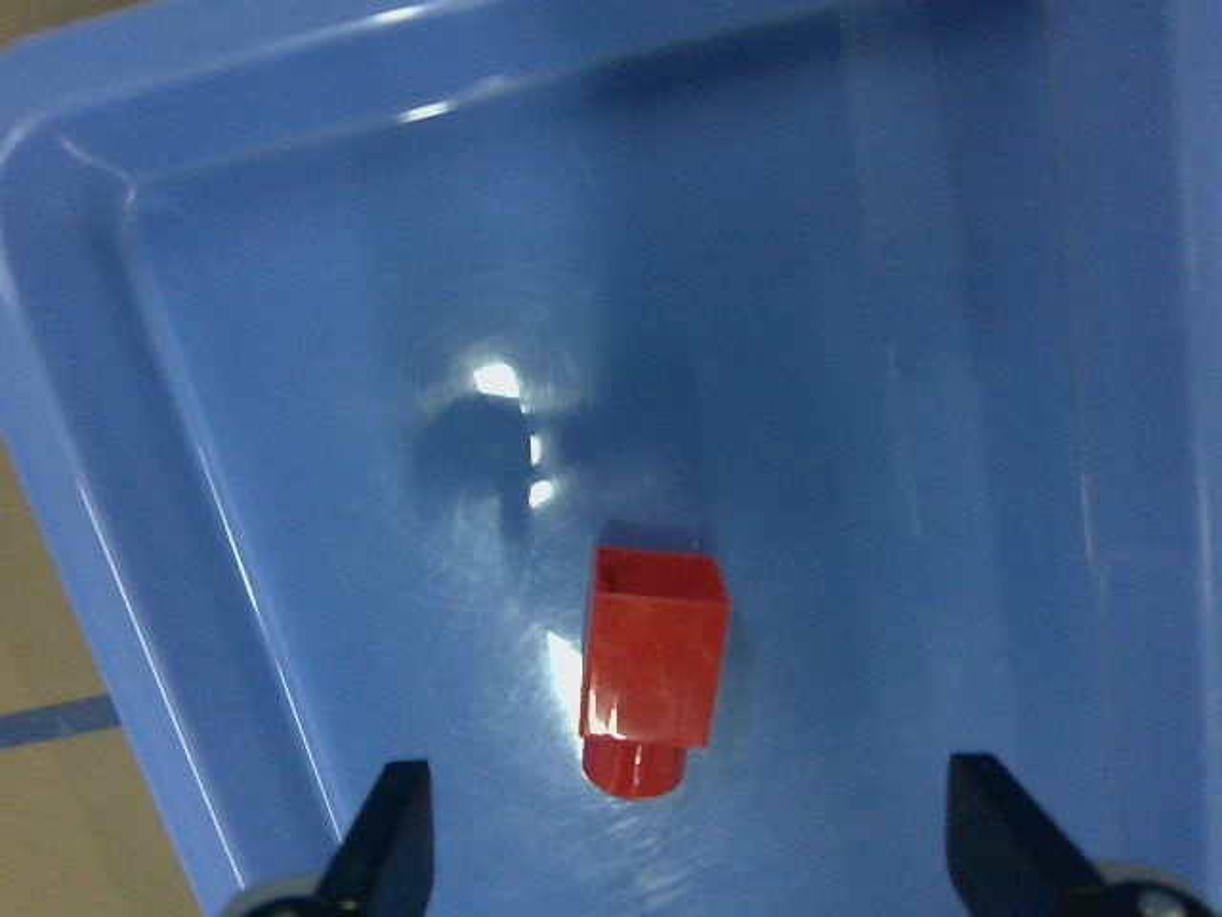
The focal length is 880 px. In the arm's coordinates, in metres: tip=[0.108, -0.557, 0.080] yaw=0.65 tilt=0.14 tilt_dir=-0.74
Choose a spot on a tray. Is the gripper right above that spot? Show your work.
Tray: at (860, 346)
Spot straight below the gripper: (664, 660)
Gap right in the picture ≈ 0.051 m
Gap up in the picture ≈ 0.068 m
Picture right, in the arm's axes = (cos(yaw), sin(yaw)) = (cos(0.65), sin(0.65)) = (0.796, 0.605)
Picture up, in the arm's axes = (-sin(yaw), cos(yaw)) = (-0.605, 0.796)
Move = gap right * picture right + gap up * picture up = 0.051 * (0.796, 0.605) + 0.068 * (-0.605, 0.796) = (-0.001, 0.085) m
New position = tip + move = (0.108, -0.557) + (-0.001, 0.085) = (0.107, -0.472) m
Distance to move = sqrt((-0.001)^2 + 0.085^2) = 0.085 m
Lined up (within 0.02 m)? 0.085 >= 0.02, so no
